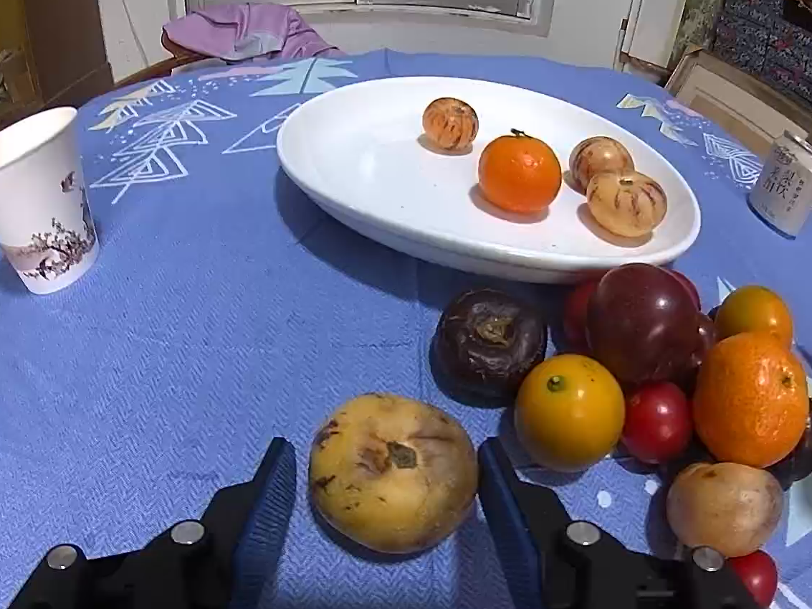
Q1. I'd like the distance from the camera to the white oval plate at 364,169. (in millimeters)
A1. 251 mm

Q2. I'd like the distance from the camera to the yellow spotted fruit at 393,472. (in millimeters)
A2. 102 mm

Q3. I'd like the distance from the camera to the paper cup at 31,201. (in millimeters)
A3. 149 mm

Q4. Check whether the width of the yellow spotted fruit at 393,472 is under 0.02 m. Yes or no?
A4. no

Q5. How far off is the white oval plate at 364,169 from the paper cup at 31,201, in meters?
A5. 0.188 m

